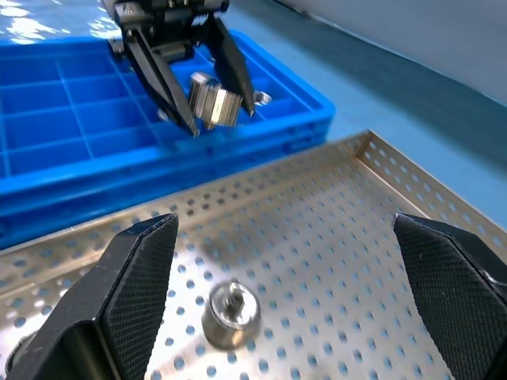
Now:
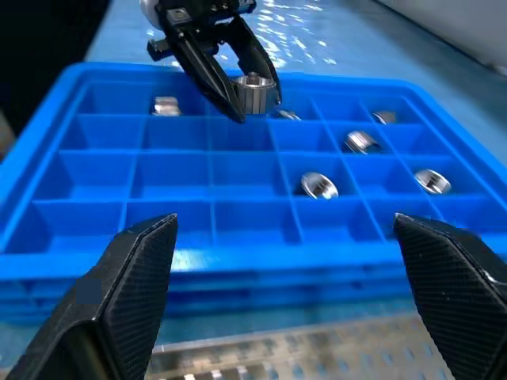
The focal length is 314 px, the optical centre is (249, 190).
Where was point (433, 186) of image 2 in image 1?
[261, 101]
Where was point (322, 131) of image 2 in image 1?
hidden
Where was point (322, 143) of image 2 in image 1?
hidden
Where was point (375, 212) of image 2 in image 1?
hidden
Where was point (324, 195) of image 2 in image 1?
hidden
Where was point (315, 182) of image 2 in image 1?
hidden
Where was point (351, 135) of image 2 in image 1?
[195, 77]
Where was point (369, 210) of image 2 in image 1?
hidden
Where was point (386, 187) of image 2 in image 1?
hidden
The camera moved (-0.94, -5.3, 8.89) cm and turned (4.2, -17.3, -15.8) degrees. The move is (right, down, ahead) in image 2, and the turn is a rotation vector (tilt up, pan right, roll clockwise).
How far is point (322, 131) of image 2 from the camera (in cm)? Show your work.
Match in image 1: hidden, so can't triangulate
Depth by eye ≈ 28.4 cm
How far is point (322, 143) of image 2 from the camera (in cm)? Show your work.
Match in image 1: hidden, so can't triangulate
Depth by eye ≈ 28.4 cm
